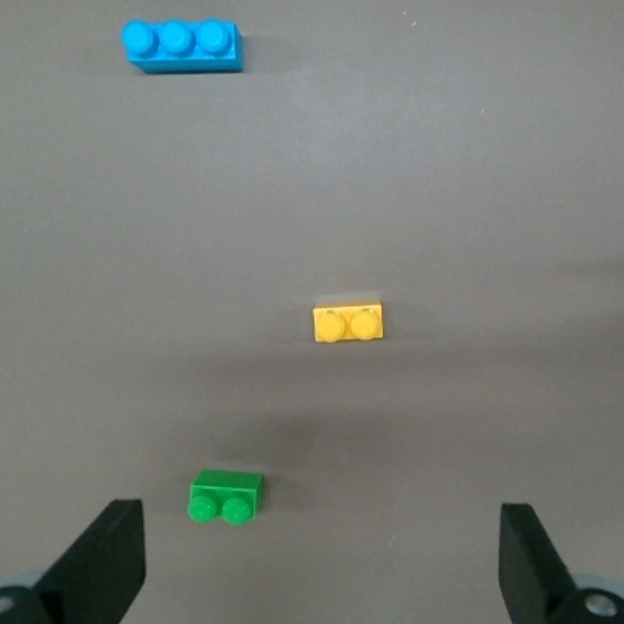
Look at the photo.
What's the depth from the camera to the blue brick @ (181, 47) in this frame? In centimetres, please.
50.8 cm.
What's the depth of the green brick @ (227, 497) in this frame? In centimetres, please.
56.2 cm.
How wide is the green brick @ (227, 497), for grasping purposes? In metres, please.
0.067 m.
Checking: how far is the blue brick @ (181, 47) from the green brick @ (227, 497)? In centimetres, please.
40.4 cm.
